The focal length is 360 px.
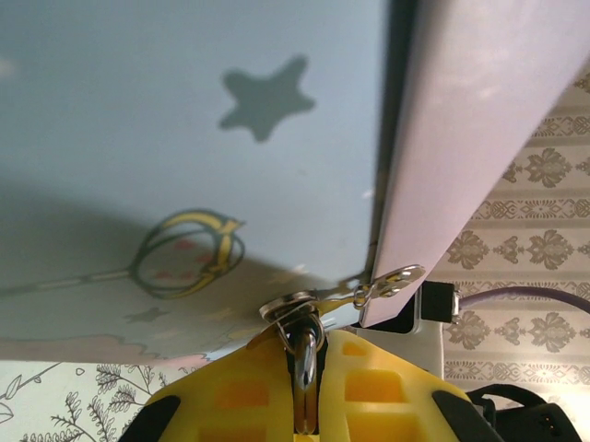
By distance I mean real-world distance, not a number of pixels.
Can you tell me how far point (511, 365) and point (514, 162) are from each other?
0.351 meters

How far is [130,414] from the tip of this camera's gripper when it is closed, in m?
0.108

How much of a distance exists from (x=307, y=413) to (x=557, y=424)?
0.218m

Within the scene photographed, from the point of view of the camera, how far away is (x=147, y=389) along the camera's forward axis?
6.61 inches

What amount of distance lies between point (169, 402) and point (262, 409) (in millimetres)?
16

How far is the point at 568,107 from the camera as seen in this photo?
606 mm

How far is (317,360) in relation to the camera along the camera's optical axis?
0.076 m

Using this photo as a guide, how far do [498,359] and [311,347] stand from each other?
68.1 cm

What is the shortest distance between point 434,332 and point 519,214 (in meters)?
0.524

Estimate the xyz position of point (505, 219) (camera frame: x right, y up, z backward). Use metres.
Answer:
(0.361, 0.003, -0.619)

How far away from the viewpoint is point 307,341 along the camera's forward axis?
7.3 cm

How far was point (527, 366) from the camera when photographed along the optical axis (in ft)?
2.005

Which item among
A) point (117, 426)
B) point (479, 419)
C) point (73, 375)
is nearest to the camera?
point (479, 419)

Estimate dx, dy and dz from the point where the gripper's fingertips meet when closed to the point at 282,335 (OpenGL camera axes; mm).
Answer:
(-5, 10, 16)

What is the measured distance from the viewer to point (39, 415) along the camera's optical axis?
110mm

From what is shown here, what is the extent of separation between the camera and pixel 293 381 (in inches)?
2.76

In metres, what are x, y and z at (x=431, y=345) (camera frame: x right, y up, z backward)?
(0.073, -0.068, -0.196)

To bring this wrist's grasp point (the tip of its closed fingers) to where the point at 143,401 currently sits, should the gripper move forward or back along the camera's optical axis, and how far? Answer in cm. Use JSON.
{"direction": "forward", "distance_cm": 7.0}

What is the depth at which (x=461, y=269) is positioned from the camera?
0.629 m

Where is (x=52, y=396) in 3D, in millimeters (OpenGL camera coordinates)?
(-79, -56, -115)

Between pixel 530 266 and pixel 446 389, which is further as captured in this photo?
pixel 530 266

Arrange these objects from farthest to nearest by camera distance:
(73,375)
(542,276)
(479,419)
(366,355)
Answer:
(542,276) > (73,375) > (366,355) > (479,419)

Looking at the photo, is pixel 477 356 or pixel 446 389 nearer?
pixel 446 389

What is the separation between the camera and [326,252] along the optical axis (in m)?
0.066

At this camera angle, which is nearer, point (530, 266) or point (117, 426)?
point (117, 426)

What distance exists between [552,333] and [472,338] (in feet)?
0.428

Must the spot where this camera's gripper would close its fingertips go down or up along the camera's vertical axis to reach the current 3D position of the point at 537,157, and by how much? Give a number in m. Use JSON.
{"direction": "up", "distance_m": 0.146}
